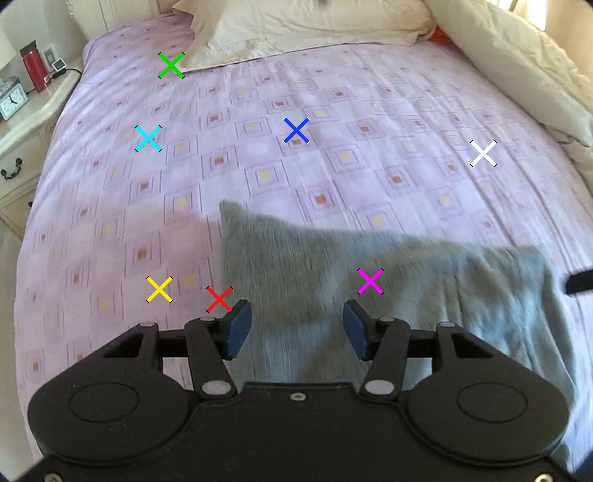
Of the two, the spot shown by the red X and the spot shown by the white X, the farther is the spot shown by the white X.
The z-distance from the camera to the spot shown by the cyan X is 289 mm.
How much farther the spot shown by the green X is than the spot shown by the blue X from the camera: 108 mm.
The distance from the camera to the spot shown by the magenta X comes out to 193 mm.
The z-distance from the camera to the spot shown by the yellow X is 201 mm.
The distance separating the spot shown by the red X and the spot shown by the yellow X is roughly 53 mm.
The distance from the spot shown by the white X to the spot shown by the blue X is 244 mm.
